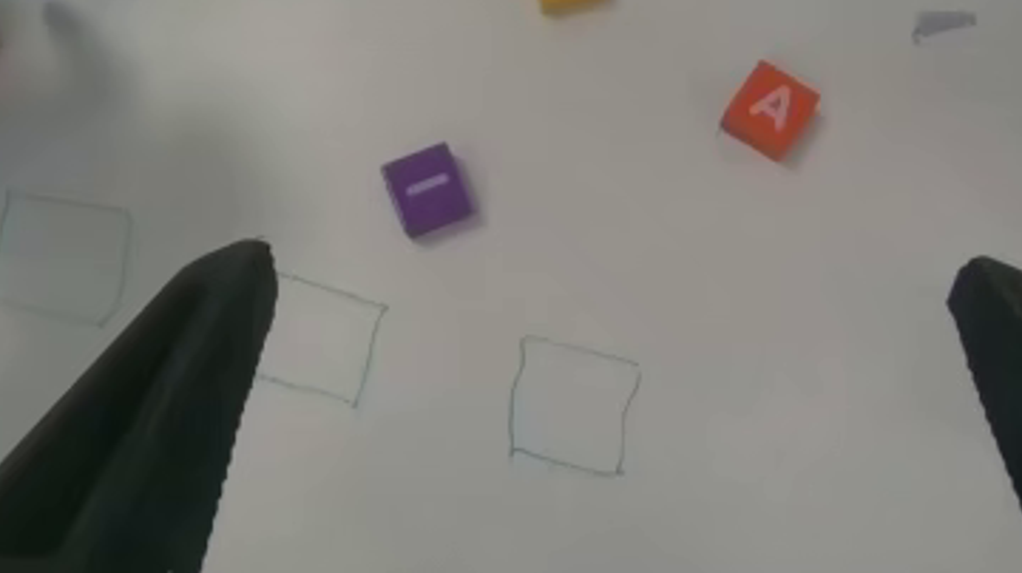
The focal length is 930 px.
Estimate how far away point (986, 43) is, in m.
0.404
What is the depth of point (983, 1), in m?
0.407
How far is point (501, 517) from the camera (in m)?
0.373
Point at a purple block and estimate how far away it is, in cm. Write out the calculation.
Location: (424, 180)
Endpoints: (414, 153), (442, 227)
Span in the image = √((442 - 414)² + (227 - 153)²) = 79 px
Physical span ≈ 3.3 cm
Distance = focal length × physical span / span in the image = 930 × 3.3 / 79 = 38.8 cm
